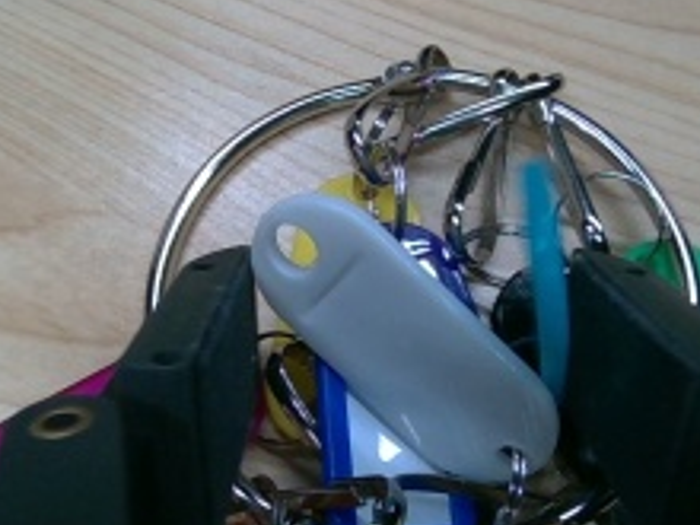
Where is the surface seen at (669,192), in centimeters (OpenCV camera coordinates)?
(5.8, -1.3, 12.6)

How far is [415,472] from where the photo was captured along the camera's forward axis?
0.301 ft

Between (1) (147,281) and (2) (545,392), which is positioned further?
(1) (147,281)

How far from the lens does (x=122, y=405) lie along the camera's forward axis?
0.218 feet

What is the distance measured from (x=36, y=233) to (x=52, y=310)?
0.049 ft

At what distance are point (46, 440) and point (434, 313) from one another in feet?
0.158

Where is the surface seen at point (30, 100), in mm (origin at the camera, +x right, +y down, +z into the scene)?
(-61, -31, 133)

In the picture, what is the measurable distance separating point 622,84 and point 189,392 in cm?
10.8

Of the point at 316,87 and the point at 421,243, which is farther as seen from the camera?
the point at 316,87

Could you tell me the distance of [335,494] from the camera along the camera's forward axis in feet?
0.294

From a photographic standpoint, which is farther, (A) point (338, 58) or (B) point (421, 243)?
(A) point (338, 58)

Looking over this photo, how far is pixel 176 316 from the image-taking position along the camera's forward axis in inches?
3.00

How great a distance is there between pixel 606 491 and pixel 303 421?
0.045 m

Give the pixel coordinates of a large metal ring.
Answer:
[291, 119]

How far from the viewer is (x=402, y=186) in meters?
0.125

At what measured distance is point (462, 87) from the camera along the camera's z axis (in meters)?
0.133

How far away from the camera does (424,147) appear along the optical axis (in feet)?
0.424

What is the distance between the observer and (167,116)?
0.132 meters
